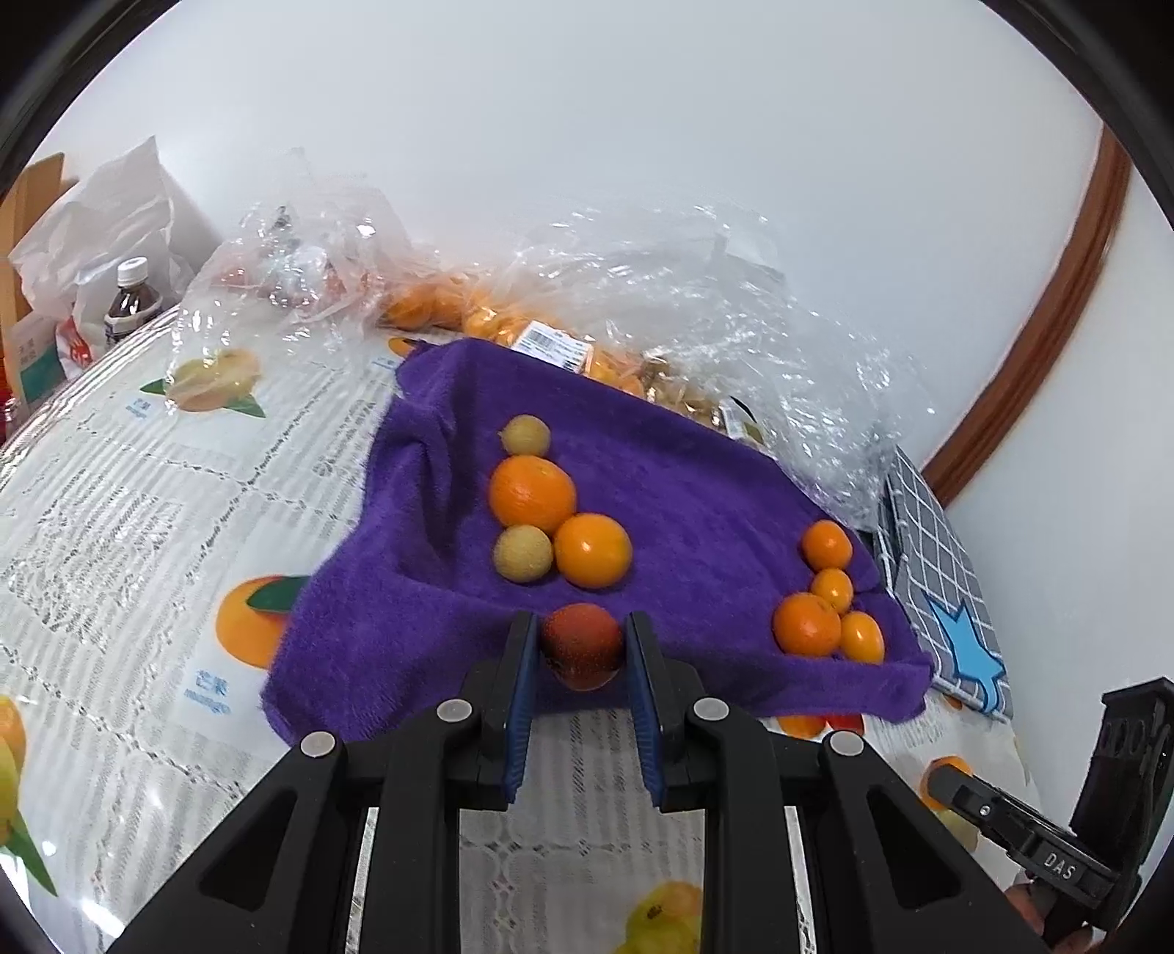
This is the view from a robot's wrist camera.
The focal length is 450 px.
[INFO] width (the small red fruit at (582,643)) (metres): 0.02
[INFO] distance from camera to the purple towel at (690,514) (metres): 0.29
